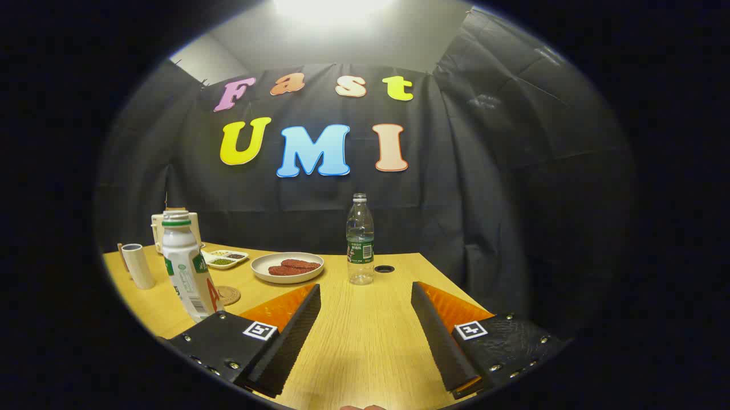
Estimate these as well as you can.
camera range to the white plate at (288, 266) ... 44.6 cm.
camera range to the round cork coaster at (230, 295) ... 24.7 cm.
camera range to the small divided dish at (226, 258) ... 42.8 cm.
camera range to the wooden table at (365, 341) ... 17.9 cm.
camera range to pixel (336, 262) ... 53.9 cm.
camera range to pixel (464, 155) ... 77.5 cm.
